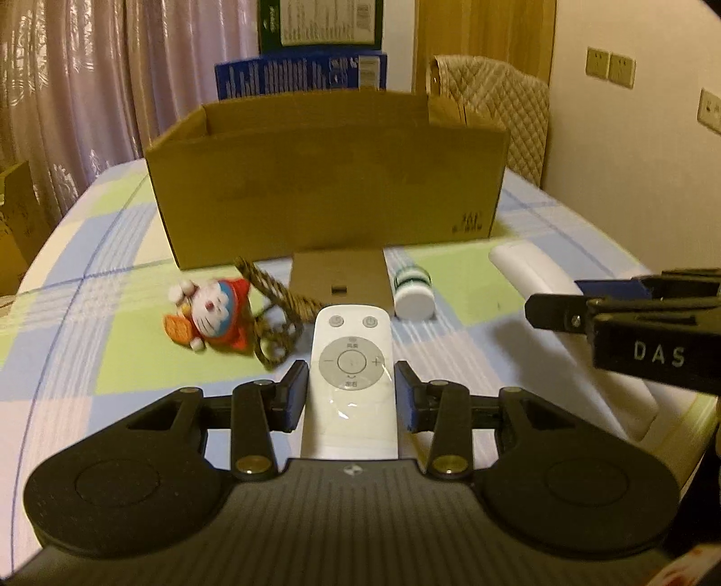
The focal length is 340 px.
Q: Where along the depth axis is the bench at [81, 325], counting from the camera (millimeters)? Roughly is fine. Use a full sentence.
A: The range from the camera to the bench at [81, 325] is 246 mm.
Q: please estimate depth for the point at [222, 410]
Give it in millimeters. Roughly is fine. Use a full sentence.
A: The camera depth at the point at [222, 410] is 92 mm.
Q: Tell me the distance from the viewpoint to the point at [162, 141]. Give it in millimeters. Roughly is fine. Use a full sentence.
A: From the lens, the point at [162, 141] is about 254 mm away.
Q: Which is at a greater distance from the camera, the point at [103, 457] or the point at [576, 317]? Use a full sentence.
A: Comparing how far the point at [103, 457] and the point at [576, 317] are from the camera, the farther is the point at [576, 317].
